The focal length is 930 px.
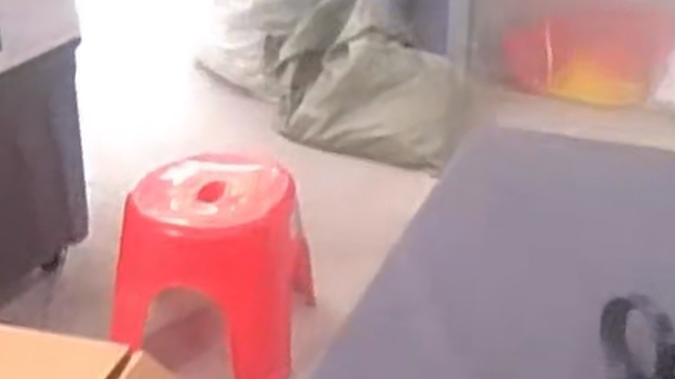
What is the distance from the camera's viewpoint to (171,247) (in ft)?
4.520

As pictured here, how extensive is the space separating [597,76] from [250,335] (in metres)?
1.466

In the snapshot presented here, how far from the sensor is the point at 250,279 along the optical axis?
1.414 m

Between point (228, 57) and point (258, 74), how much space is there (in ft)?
0.284

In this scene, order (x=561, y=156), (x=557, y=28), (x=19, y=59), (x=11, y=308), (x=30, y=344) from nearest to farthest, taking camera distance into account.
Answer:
1. (x=561, y=156)
2. (x=30, y=344)
3. (x=19, y=59)
4. (x=11, y=308)
5. (x=557, y=28)

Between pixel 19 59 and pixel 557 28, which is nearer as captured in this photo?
pixel 19 59

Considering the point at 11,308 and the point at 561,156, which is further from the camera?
the point at 11,308

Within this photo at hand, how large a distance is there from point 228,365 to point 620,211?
0.726 meters

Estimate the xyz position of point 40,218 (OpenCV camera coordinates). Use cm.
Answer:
(-49.8, 4.8, 159.0)

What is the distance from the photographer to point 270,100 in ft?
7.448

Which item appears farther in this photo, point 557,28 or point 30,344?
point 557,28

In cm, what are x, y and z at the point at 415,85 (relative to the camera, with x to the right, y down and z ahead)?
(17.5, -23.4, 210.2)

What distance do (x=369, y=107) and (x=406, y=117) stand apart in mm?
91

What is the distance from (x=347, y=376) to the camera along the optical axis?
26.06 inches

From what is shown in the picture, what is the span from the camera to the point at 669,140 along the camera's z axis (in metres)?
2.326

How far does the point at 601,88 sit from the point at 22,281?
62.54 inches

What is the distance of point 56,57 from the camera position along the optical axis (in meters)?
1.484

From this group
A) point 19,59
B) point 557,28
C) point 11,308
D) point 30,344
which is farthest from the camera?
point 557,28

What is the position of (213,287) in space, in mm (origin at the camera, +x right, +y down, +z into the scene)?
(-185, 147, 1401)

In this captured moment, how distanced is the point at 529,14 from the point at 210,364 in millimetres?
1513

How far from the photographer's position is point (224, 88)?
2343mm

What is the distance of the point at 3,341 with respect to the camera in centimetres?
126.7

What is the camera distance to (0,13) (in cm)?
137.7
